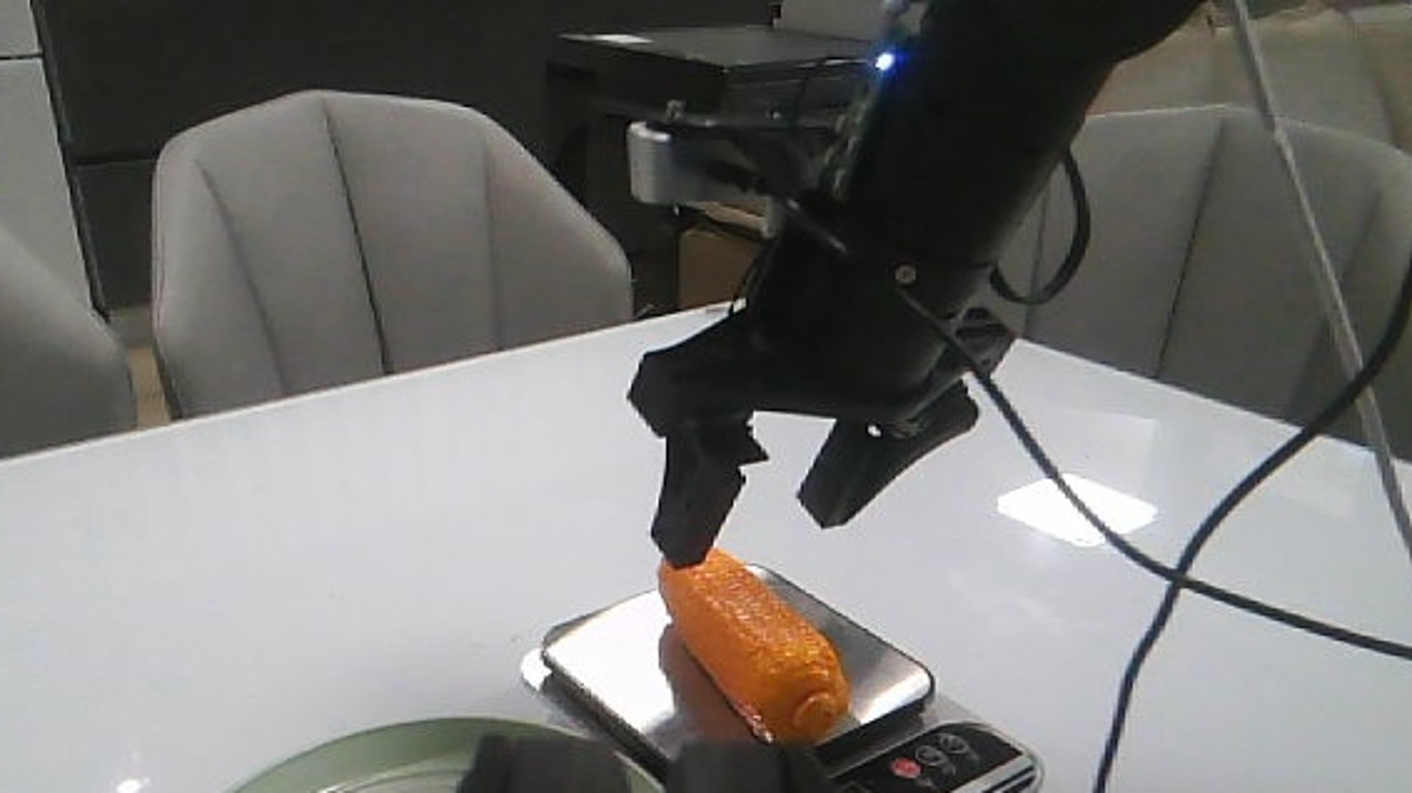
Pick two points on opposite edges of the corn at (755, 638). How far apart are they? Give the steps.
Actual size ≈ 4.4 cm
Edge pixels: (711, 676), (791, 609)
Size in the image = √((791 - 711)² + (676 - 609)²) = 104 px
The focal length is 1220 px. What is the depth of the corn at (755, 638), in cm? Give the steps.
Distance from the camera = focal length × actual size / size in the image = 1220 × 4.4 / 104 = 51.6 cm
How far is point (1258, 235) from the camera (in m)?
1.137
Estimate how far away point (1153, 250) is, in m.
1.187
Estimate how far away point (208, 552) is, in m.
0.714
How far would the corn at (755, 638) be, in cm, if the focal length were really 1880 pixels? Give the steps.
Distance from the camera = focal length × actual size / size in the image = 1880 × 4.4 / 104 = 79.5 cm
